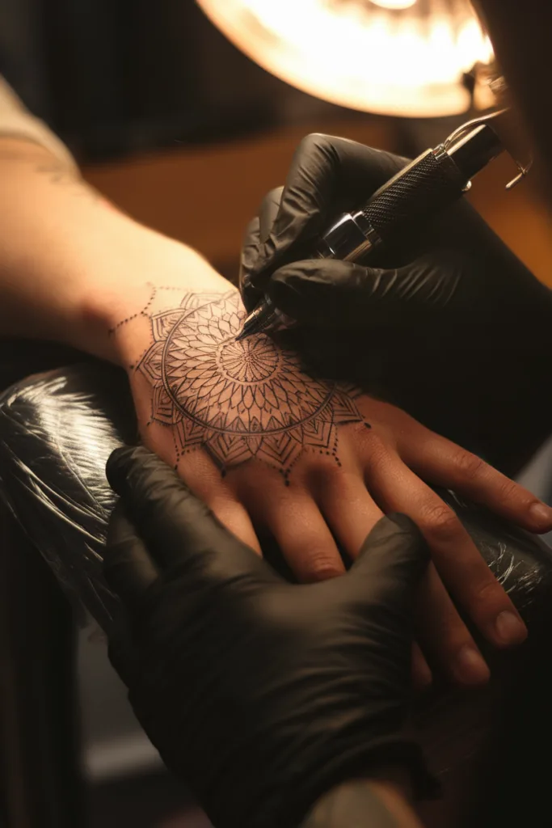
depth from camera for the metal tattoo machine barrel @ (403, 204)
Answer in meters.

0.313

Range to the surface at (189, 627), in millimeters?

267

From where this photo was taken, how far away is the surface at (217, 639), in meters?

0.265

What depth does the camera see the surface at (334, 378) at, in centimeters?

33.1

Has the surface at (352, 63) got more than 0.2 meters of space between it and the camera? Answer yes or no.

Yes

